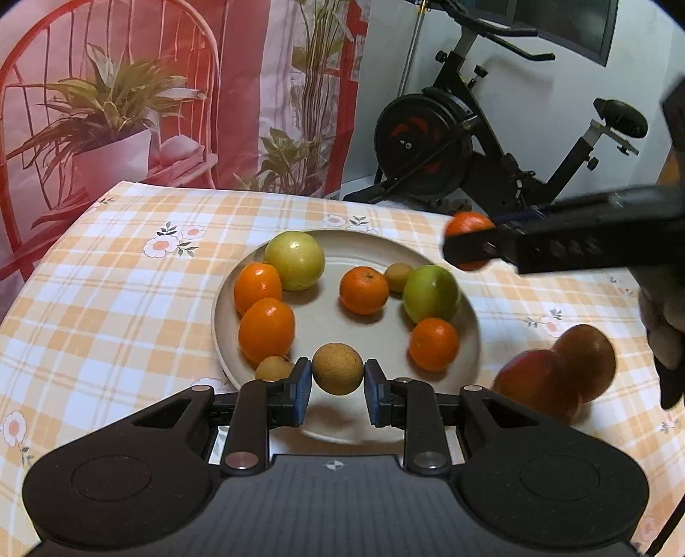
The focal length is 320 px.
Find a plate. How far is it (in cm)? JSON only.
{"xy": [381, 335], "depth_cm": 24.0}
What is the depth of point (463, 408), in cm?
8.8
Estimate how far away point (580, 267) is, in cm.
9.7
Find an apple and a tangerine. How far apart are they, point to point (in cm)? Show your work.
Apple: at (298, 260), depth: about 23.6 cm
Tangerine: at (364, 291), depth: about 23.4 cm
Gap in the image plane: about 5.4 cm
Depth gap = 23.6 - 23.4 = 0.2 cm
Distance = sqrt(gap in the image plane^2 + depth gap^2) = sqrt(5.4^2 + 0.2^2) = 5.4 cm
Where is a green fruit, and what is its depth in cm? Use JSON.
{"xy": [431, 291], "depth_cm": 22.9}
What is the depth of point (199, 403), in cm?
8.4
